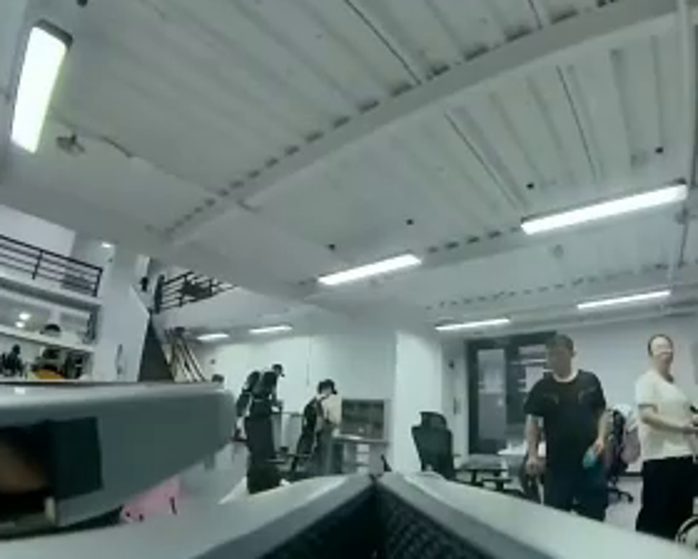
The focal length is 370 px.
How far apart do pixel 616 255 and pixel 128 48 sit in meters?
4.90

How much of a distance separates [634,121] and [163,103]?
3.07 m

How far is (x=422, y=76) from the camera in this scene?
1948 millimetres

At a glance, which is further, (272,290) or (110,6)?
(272,290)

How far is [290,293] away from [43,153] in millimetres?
3217

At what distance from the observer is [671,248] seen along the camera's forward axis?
11.084ft

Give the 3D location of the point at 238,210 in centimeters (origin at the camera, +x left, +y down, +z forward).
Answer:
(95.6, -59.2, 317.0)

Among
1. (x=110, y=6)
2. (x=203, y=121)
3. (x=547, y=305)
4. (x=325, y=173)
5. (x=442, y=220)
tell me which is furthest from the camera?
(x=547, y=305)

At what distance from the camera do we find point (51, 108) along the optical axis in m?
2.23

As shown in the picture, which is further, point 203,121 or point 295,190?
point 295,190

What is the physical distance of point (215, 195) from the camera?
3309 mm

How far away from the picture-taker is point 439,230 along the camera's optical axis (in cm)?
362.7

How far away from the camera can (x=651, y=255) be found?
12.001 ft

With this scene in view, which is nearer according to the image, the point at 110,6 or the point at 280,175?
the point at 110,6

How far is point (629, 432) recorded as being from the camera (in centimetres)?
355.4

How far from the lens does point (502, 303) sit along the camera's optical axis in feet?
16.70

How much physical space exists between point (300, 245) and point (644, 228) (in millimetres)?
3615

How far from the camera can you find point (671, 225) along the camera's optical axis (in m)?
3.00

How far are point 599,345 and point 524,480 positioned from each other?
320.1 centimetres

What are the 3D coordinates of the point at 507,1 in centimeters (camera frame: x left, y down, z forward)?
(-71.7, -131.0, 144.6)

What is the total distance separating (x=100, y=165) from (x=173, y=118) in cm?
107.6

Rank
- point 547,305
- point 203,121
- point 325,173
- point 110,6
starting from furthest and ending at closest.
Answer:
point 547,305 → point 325,173 → point 203,121 → point 110,6

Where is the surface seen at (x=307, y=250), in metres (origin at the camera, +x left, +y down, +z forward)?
(0.463, -0.324, 4.209)
